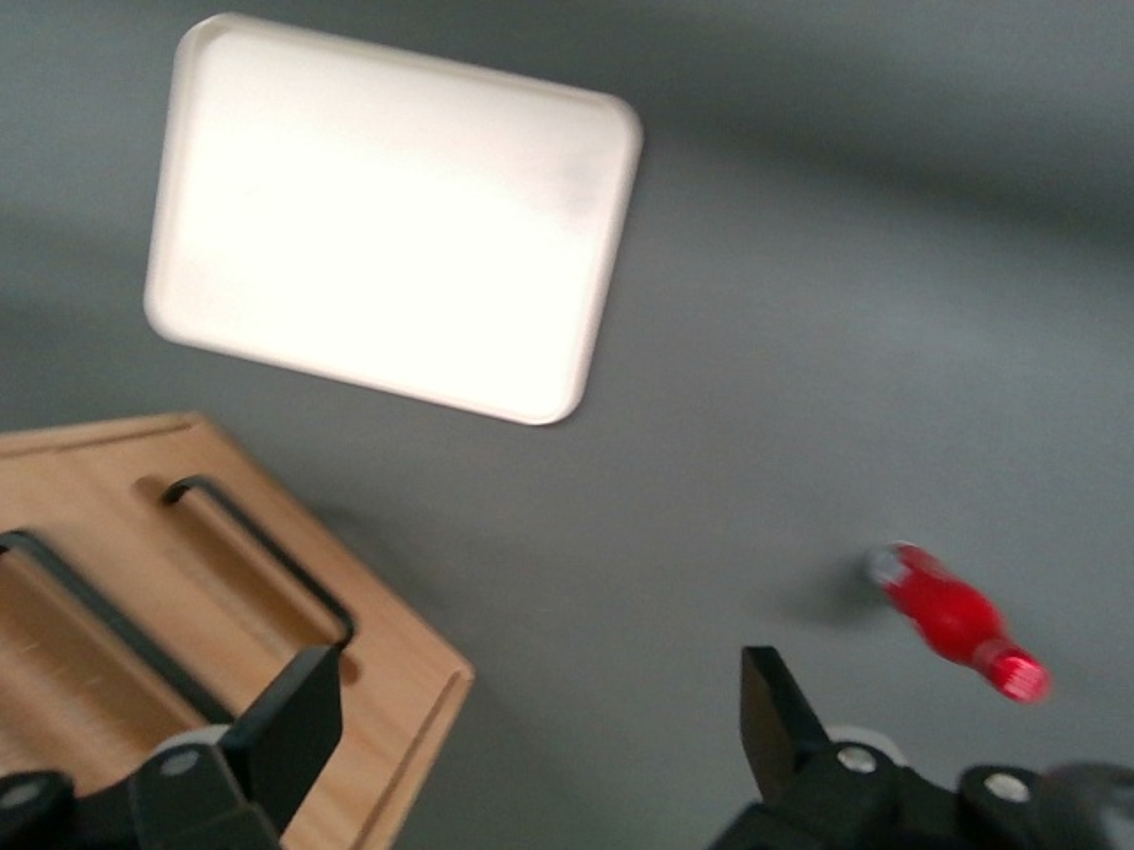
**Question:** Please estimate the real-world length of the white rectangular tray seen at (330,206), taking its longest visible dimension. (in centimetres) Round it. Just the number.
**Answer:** 39

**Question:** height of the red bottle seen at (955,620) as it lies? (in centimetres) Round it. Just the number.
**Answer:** 19

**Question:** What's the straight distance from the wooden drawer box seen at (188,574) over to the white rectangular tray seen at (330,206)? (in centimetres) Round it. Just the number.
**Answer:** 31

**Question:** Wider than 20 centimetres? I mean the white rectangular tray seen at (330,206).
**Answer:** Yes

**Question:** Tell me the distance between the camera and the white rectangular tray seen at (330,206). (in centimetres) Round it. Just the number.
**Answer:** 57

